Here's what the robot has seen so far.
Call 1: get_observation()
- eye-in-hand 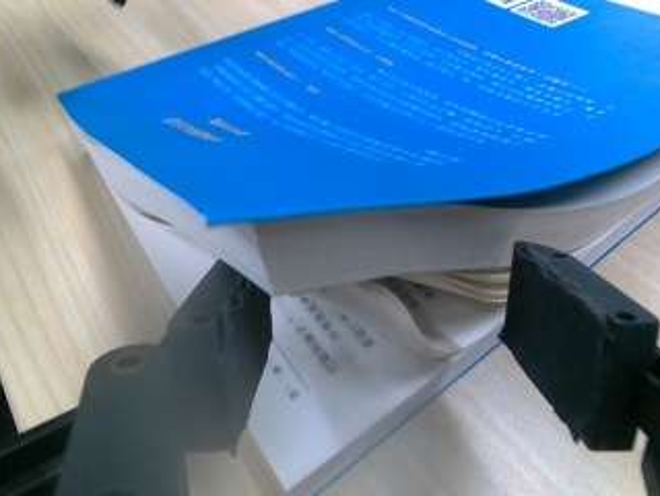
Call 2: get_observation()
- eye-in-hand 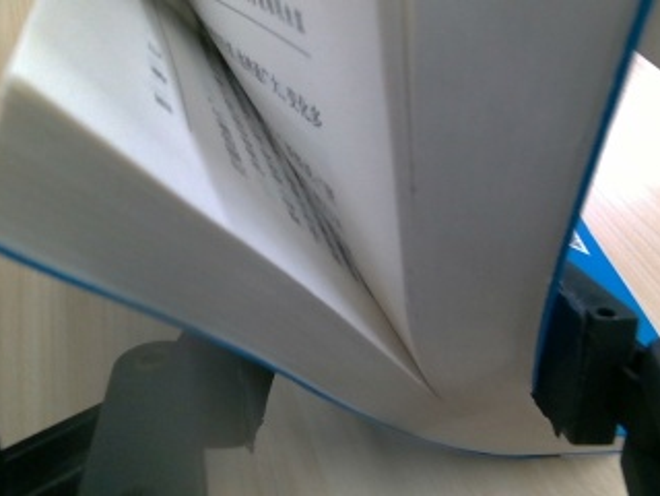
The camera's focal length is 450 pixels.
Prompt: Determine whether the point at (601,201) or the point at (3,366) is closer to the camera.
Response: The point at (3,366)

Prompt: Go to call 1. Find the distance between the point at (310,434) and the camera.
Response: 129 mm

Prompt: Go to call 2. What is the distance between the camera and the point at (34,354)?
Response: 165 mm

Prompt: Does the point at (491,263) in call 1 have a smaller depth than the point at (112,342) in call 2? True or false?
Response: True

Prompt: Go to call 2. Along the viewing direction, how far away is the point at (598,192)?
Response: 298 mm

